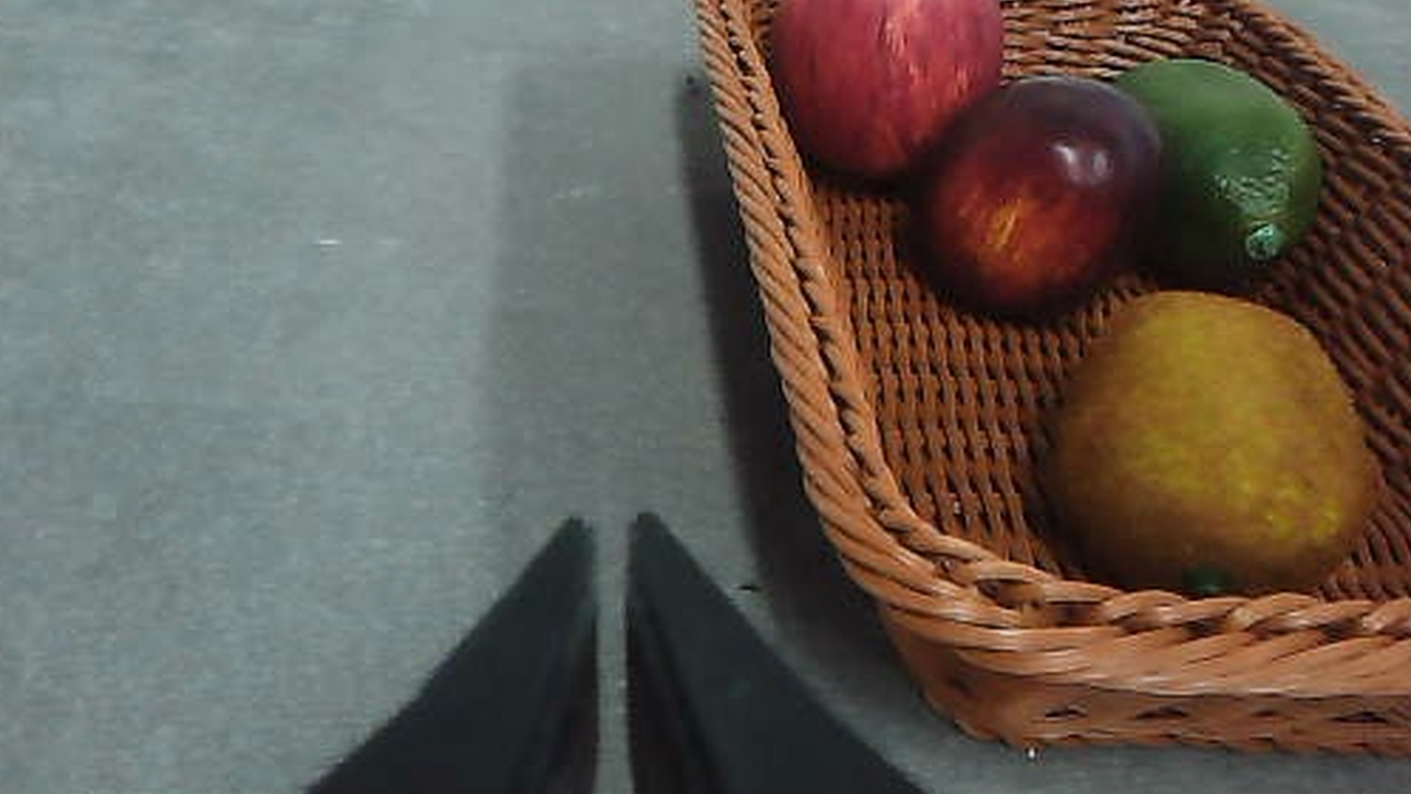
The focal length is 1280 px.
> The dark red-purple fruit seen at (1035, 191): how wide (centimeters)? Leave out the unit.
5.7
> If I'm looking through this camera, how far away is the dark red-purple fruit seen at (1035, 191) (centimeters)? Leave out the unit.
32.4
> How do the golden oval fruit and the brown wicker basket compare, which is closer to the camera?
brown wicker basket
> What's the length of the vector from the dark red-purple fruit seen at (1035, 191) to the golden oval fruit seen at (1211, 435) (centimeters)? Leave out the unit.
8.9
